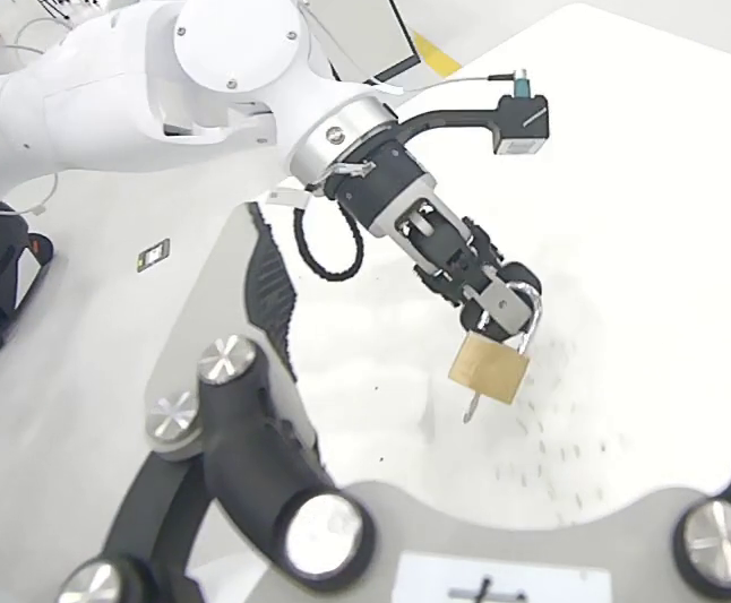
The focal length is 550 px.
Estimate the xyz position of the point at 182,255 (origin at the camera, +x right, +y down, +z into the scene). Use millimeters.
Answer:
(-732, -202, 2448)

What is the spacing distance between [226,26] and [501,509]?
35.0 centimetres

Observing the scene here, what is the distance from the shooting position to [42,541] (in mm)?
1867

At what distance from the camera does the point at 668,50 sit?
539 millimetres

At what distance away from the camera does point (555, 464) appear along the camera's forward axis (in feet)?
1.205

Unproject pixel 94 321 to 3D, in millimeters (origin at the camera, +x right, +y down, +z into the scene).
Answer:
(-1049, 64, 2463)

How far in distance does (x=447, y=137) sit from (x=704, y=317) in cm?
39.8

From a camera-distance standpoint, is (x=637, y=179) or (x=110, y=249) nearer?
(x=637, y=179)

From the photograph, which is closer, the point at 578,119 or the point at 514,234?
the point at 514,234

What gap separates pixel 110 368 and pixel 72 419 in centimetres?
19.0

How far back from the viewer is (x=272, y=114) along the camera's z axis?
1.130 feet

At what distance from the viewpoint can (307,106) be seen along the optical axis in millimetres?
328

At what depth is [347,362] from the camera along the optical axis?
0.526 metres

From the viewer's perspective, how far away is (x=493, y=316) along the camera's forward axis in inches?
13.53

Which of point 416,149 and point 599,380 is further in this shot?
point 416,149

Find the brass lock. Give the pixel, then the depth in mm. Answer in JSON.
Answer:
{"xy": [488, 372], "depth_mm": 356}

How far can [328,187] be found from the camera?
0.348 meters

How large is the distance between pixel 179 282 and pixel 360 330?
76.24 inches
